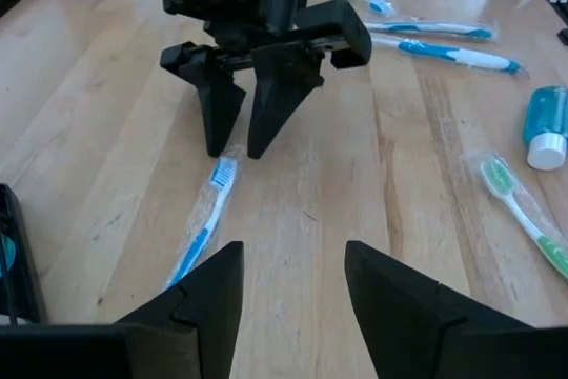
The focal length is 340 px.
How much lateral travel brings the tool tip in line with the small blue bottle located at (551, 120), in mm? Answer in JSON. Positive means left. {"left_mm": -223}
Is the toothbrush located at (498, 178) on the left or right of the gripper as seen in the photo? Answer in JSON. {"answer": "right"}
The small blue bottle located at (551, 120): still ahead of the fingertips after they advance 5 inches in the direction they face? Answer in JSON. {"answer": true}
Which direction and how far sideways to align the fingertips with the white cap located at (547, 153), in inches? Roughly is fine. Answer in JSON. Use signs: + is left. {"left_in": -8}
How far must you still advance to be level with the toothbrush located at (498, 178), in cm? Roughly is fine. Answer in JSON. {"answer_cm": 14}
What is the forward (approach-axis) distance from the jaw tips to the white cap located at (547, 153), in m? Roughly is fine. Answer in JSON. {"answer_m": 0.16}
